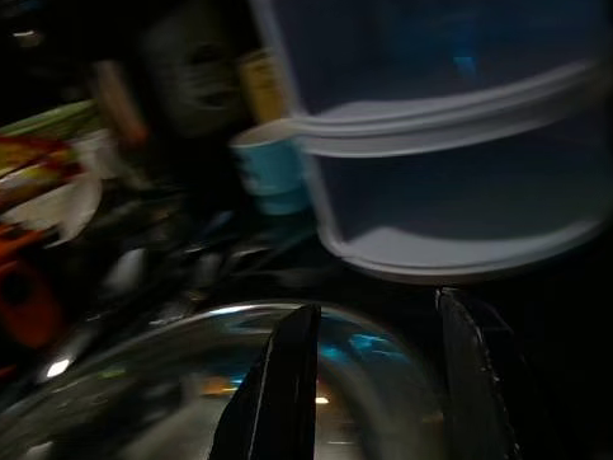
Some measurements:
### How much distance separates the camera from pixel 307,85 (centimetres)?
Roughly 35.2 cm.

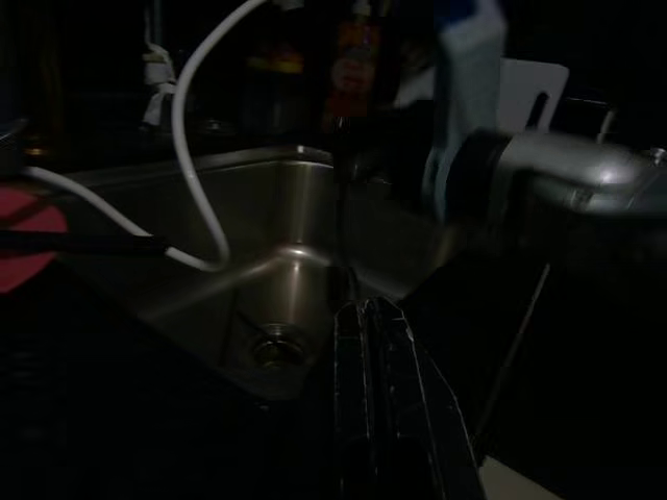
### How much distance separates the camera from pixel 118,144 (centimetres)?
Roughly 50.5 cm.

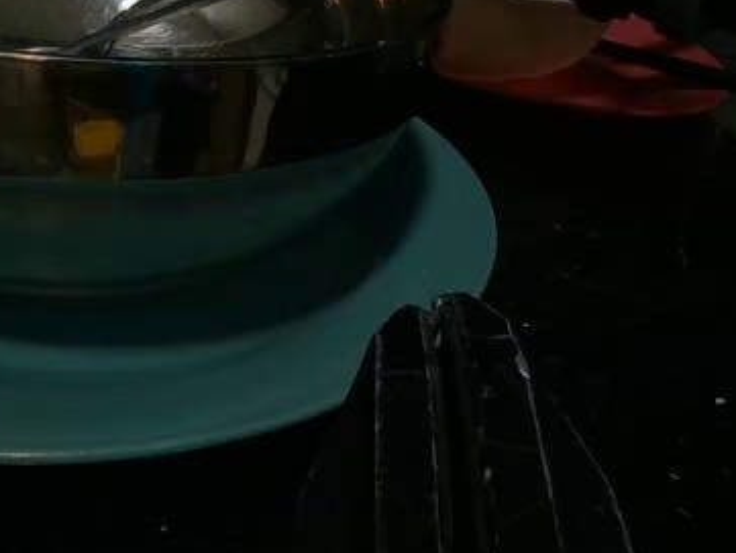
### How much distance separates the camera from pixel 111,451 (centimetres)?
Roughly 14.4 cm.

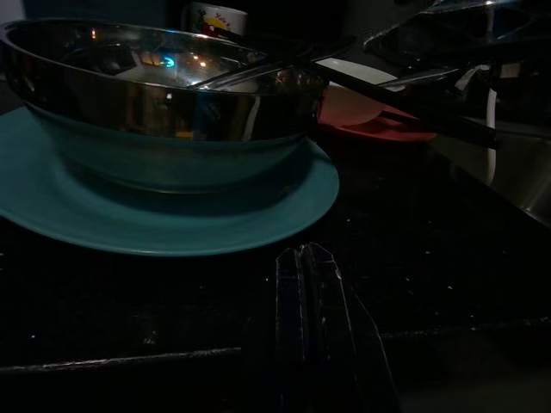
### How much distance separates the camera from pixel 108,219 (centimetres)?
Roughly 17.3 cm.

